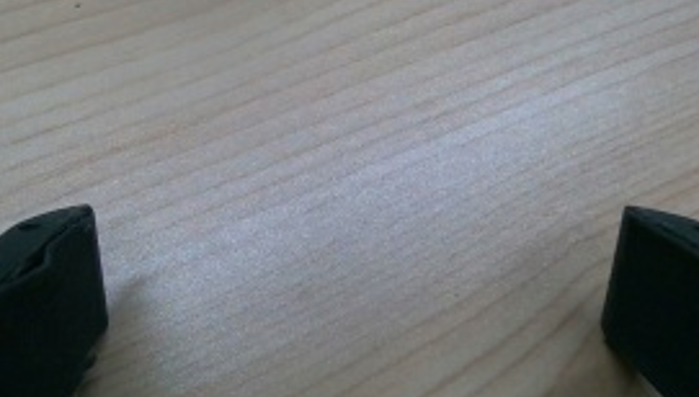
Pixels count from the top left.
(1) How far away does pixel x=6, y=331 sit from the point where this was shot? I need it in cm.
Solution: 6.1 centimeters
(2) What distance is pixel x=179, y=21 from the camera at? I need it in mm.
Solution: 129 millimeters
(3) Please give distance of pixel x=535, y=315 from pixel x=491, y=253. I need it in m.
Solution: 0.013 meters
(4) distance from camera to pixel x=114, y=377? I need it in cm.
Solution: 9.2 centimeters
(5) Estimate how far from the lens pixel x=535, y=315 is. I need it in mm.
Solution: 104 millimeters
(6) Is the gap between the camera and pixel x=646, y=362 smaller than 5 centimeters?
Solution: nope
